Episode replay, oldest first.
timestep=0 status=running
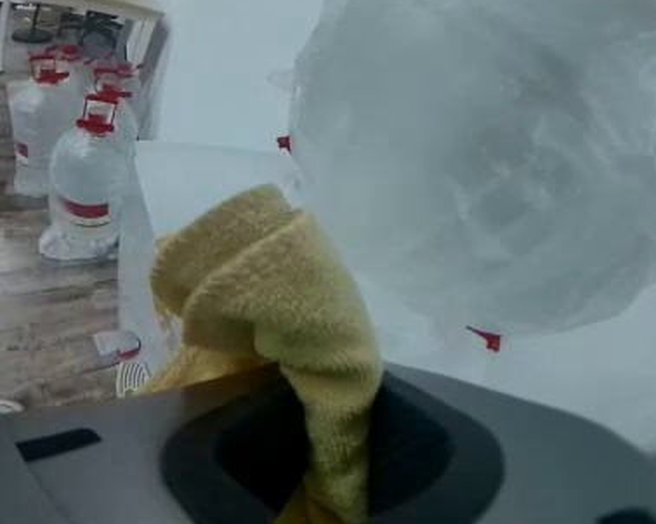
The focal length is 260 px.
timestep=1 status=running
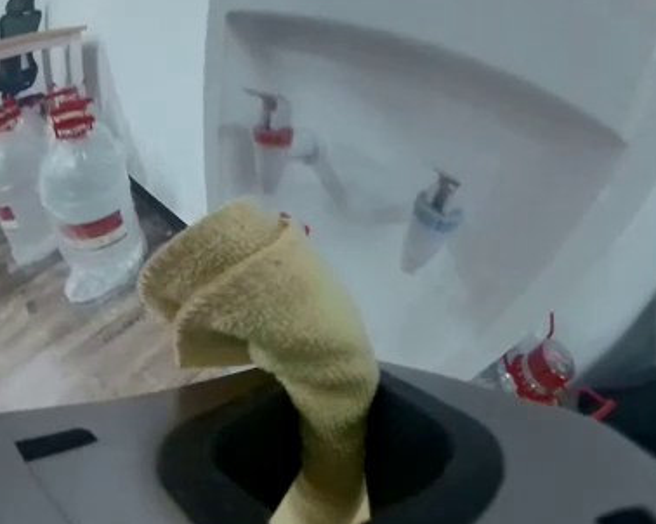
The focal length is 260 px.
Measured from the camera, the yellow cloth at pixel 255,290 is 7.2 cm away.
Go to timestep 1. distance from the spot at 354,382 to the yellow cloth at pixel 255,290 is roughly 4.3 cm
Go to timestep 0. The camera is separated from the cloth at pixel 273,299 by 7.7 cm.
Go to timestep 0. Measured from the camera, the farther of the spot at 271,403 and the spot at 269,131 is the spot at 269,131.
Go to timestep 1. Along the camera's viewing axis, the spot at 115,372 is 57.5 cm out.
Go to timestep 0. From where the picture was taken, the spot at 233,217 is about 7.9 cm away.
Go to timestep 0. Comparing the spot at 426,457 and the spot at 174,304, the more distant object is the spot at 174,304.
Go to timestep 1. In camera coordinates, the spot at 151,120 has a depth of 73.7 cm.
